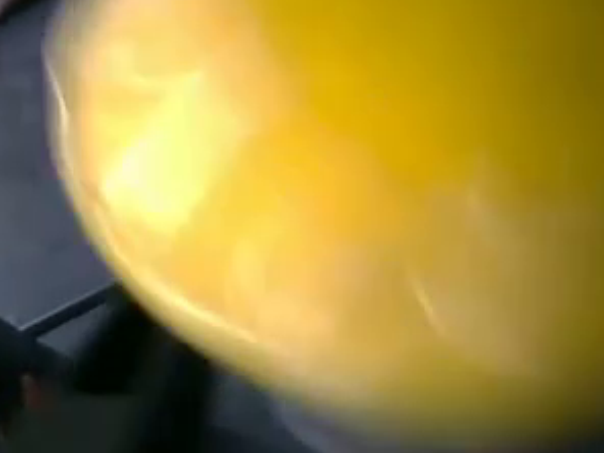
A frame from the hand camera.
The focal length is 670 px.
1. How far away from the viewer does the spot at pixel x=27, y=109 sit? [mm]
352
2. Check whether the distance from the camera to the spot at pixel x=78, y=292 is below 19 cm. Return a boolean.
False
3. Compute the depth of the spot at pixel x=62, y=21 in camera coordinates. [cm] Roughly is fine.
37
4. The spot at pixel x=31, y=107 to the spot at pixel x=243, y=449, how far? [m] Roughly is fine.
0.20
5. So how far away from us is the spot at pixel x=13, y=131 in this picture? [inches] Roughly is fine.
14
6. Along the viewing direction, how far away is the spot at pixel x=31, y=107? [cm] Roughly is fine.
35
